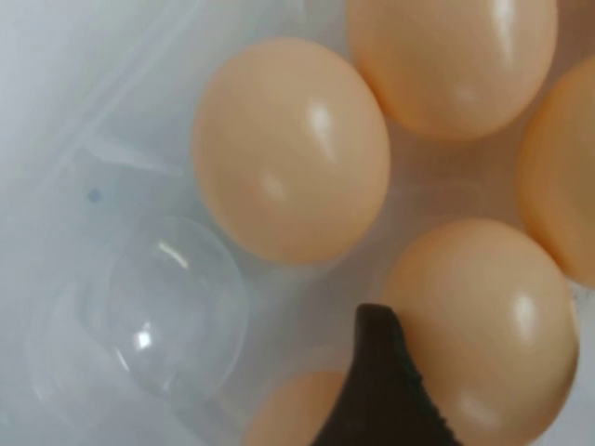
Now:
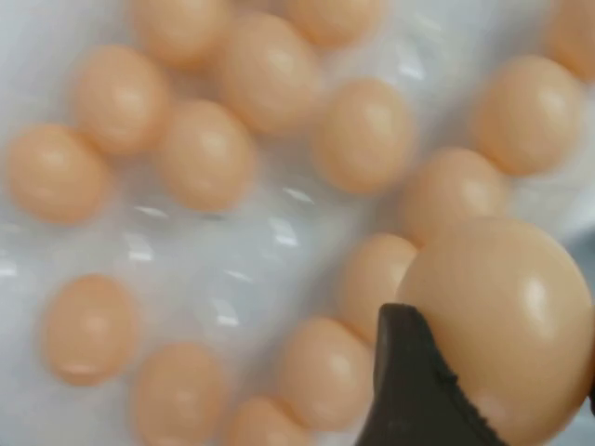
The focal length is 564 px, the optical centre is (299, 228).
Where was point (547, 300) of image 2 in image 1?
moved
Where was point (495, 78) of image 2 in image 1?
out of view
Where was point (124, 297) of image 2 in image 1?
hidden
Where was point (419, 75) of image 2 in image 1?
out of view
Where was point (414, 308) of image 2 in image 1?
on the gripper
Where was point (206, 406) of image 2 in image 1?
out of view
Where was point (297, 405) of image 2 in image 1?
out of view
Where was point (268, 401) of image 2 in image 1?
out of view
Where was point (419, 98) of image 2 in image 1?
out of view
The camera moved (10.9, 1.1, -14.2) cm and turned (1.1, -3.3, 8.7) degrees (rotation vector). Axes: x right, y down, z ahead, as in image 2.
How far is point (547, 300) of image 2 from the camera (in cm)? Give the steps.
Match in image 1: it moved, so can't triangulate
Depth: about 10.9 cm
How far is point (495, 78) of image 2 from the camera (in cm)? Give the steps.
Match in image 1: out of view, so can't triangulate
Depth: about 25.2 cm
